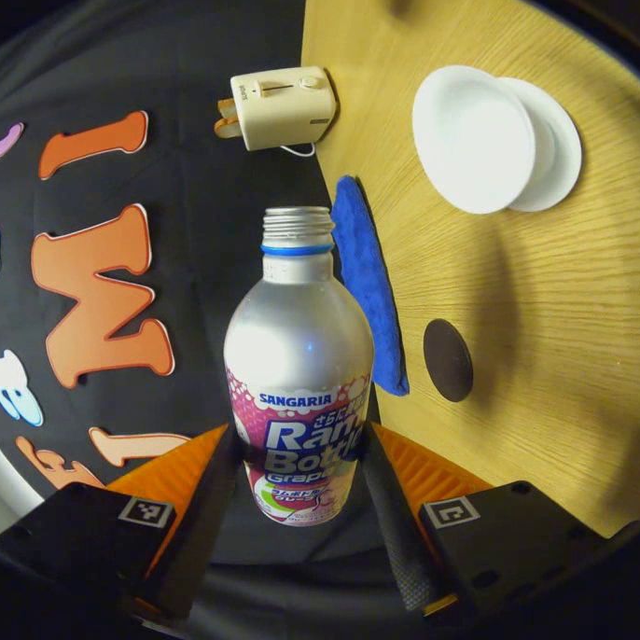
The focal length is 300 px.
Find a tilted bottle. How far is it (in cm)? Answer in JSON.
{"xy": [298, 378], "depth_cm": 9.1}
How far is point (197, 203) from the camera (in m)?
0.482
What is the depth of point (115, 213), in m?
0.459
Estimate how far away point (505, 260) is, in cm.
15.4
